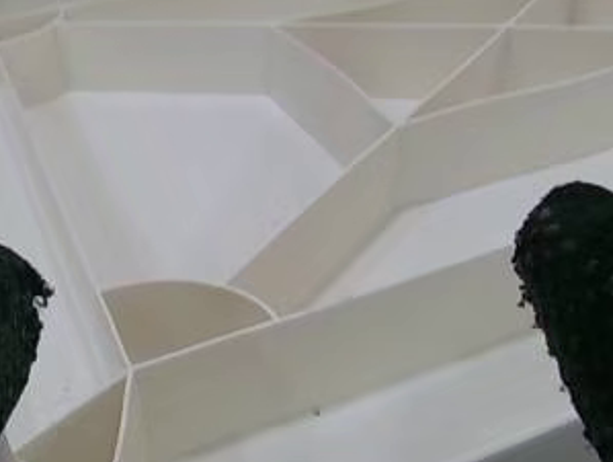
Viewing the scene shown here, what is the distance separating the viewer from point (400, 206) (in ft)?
0.80

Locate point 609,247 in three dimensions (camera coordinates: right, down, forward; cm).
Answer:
(3.1, 0.2, 8.9)

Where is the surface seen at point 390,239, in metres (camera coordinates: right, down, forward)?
(0.023, 0.002, 0.235)

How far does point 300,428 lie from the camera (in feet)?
0.60

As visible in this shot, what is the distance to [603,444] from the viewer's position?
8.7cm

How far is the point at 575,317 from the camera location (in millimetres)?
90

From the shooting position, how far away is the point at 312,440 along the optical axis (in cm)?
18.0

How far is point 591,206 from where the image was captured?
9.5cm

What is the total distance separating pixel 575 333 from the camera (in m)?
0.09

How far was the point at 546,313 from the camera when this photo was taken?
0.10 meters

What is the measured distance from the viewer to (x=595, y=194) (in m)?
0.10
